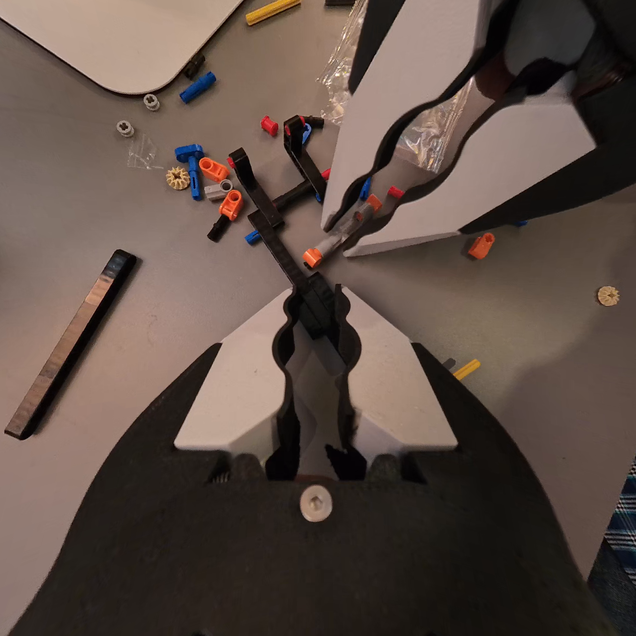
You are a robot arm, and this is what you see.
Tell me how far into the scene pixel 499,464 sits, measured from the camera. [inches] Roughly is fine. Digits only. 2
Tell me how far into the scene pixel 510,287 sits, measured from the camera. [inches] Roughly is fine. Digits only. 7
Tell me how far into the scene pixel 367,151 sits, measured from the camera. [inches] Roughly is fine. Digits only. 4
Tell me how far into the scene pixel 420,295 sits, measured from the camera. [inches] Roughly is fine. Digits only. 6
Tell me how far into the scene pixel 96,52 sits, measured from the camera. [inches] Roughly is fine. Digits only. 6
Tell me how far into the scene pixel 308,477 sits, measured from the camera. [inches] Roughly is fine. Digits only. 6
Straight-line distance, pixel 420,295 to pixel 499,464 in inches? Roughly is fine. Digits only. 5
